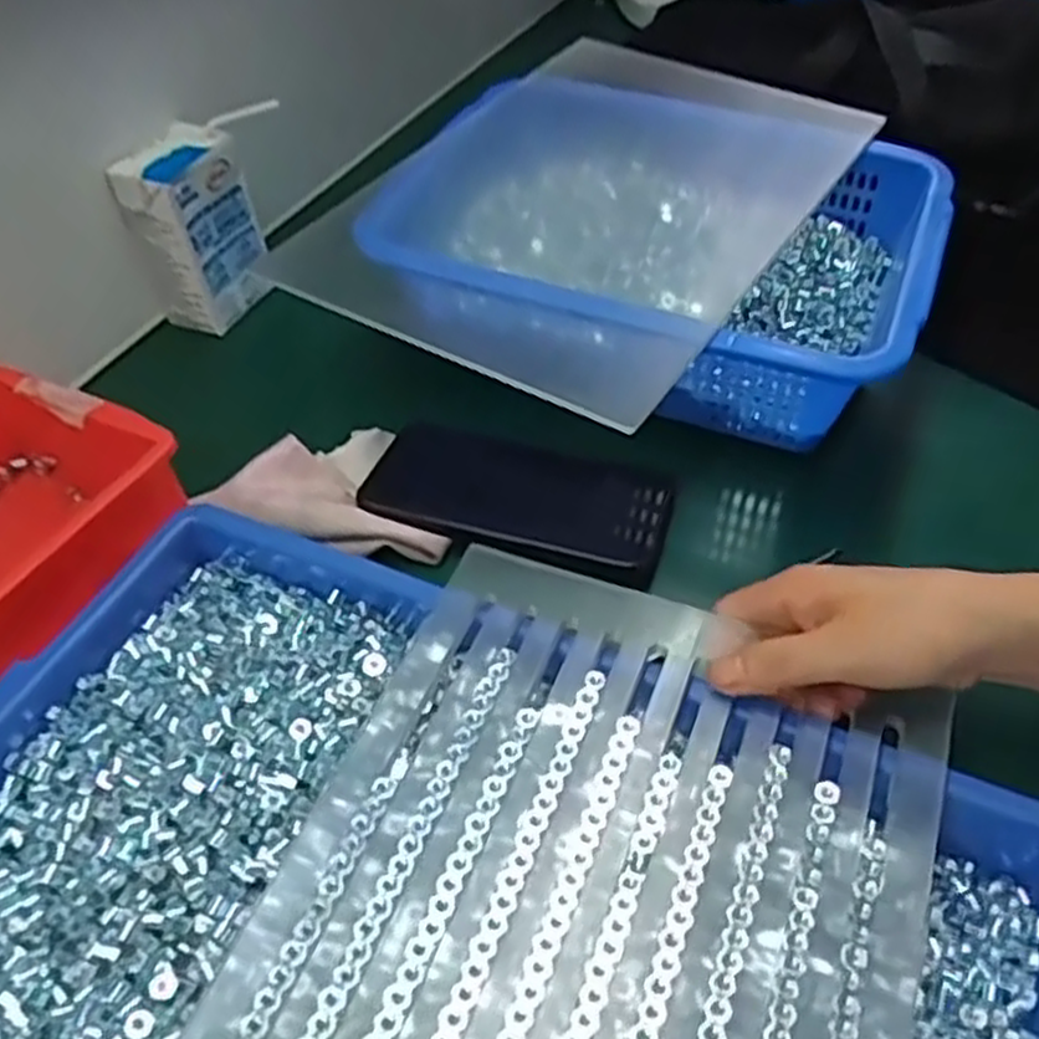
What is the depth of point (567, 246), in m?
0.512
